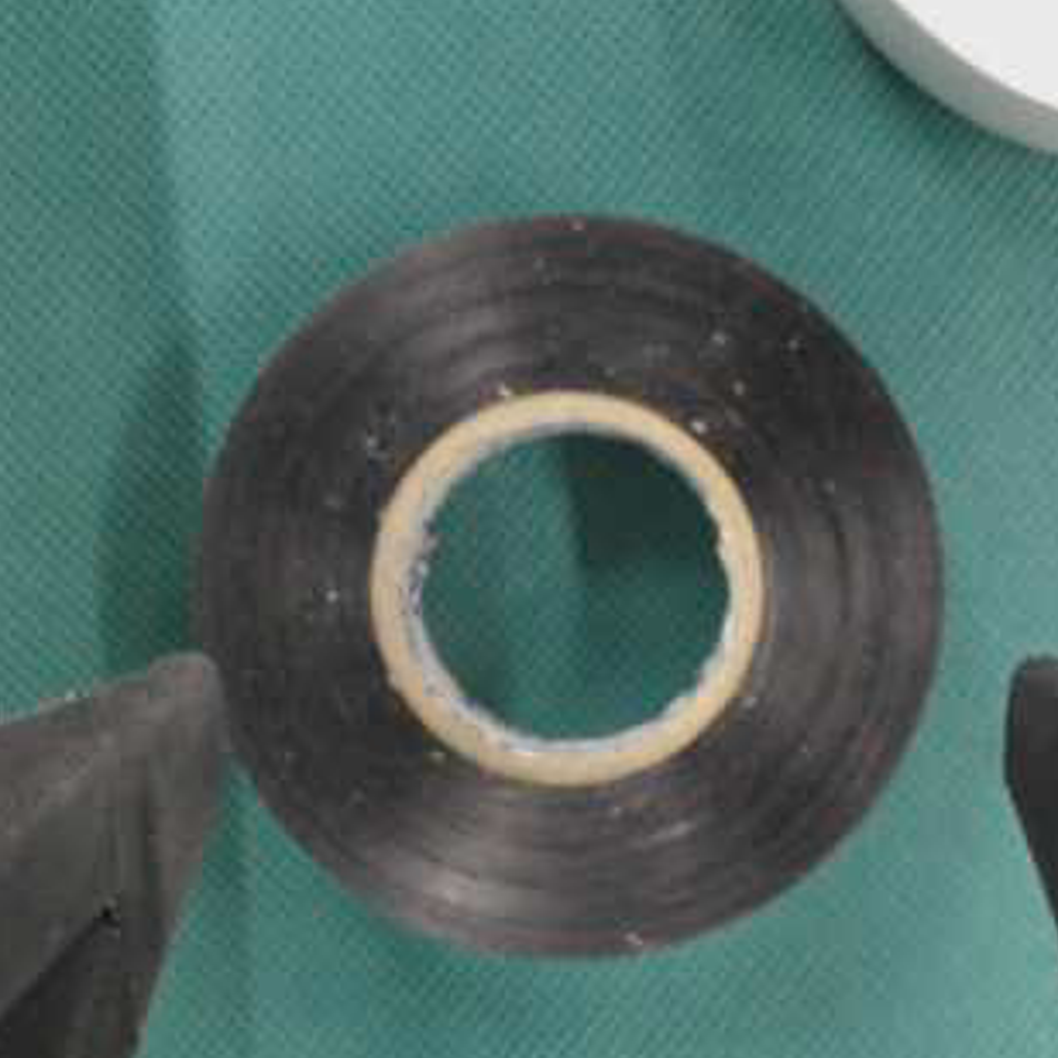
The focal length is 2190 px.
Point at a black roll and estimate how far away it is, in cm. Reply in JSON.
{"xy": [606, 314], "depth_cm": 20.3}
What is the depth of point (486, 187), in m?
0.221
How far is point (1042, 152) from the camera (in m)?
0.219
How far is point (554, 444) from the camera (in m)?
0.222
